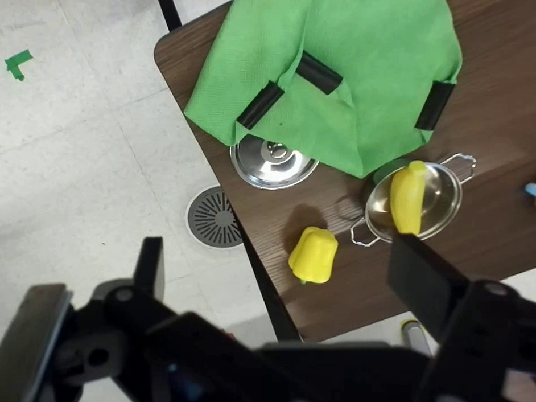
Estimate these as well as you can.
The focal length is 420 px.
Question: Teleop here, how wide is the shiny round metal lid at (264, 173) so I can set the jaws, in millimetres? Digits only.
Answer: 53

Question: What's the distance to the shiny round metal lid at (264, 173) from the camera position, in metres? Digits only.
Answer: 0.458

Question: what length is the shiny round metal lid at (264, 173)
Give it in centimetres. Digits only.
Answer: 9.0

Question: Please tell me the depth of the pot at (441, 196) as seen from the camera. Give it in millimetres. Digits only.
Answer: 469

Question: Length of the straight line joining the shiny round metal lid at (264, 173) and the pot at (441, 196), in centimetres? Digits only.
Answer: 20.2

